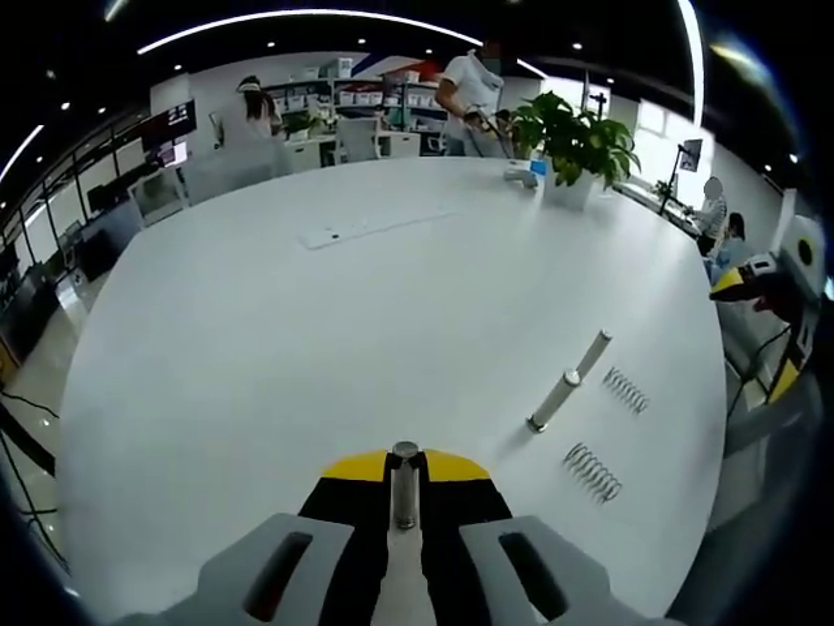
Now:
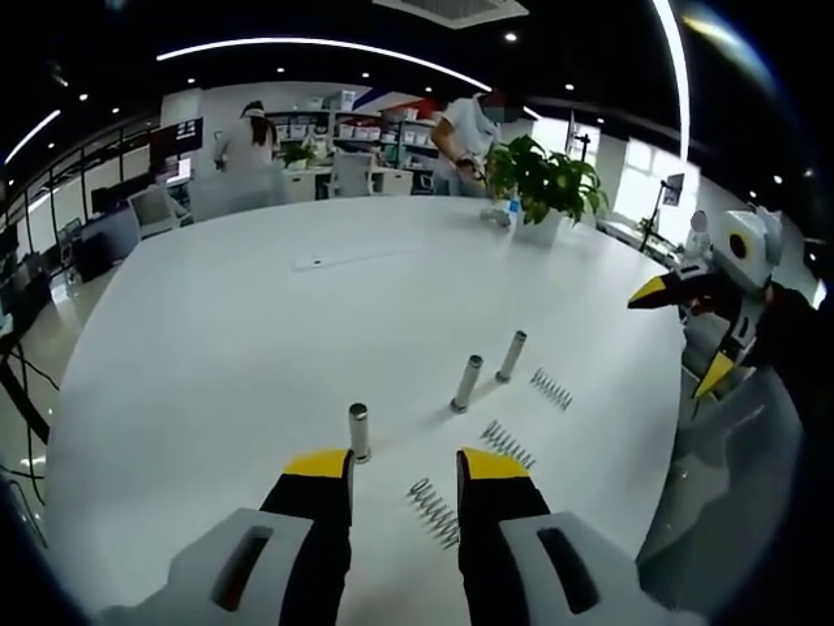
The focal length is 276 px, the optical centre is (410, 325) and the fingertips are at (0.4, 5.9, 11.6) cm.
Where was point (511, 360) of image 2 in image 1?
[588, 363]
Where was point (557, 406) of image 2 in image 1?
[630, 409]
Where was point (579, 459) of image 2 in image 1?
[655, 472]
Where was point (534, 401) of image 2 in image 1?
[607, 405]
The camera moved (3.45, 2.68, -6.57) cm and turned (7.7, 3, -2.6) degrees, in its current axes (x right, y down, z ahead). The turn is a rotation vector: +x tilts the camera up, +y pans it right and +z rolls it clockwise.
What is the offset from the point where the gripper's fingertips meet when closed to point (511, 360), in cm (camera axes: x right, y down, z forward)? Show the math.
Same point in image 1: (588, 363)
Lens distortion: too large to triangulate
Estimated depth: about 25.6 cm
Right of the camera: about 9.9 cm
Down from the camera: about 3.5 cm
Offset = (right, down, depth) - fingertips = (9.9, 3.5, 25.6) - (0.4, 5.9, 11.6) = (9.5, -2.4, 14.0) cm
Between the fingers? no
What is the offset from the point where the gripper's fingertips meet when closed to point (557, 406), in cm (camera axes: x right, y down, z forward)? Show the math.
Same point in image 1: (630, 409)
Lens distortion: too large to triangulate
Estimated depth: about 24.6 cm
Right of the camera: about 15.1 cm
Down from the camera: about 8.3 cm
Offset = (right, down, depth) - fingertips = (15.1, 8.3, 24.6) - (0.4, 5.9, 11.6) = (14.7, 2.4, 13.0) cm
Between the fingers? no
